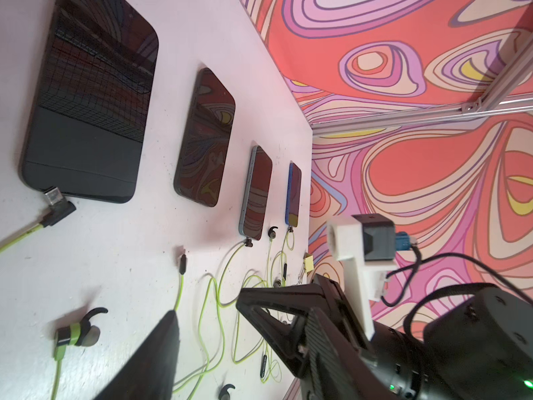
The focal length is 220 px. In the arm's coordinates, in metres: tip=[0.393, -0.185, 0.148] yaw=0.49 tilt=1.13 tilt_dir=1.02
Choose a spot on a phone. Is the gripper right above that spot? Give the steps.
Phone: pixel (260, 170)
Spot straight below the gripper: (80, 273)
Error right in the image ≈ 0.276 m
Error up in the image ≈ 0.097 m
Image right, in the arm's axes = (cos(yaw), sin(yaw)) = (cos(0.49), sin(0.49)) = (0.882, 0.471)
Image up, in the arm's axes = (-sin(yaw), cos(yaw)) = (-0.471, 0.882)
Move = error right · image right + error up · image up = 0.276 · (0.882, 0.471) + 0.097 · (-0.471, 0.882) = (0.198, 0.216) m
Target = tip + move = (0.393, -0.185) + (0.198, 0.216) = (0.591, 0.031) m
Length of the move = √(0.198² + 0.216²) = 0.293 m
Lined up (within 0.02 m)? 0.293 ≥ 0.02, so no
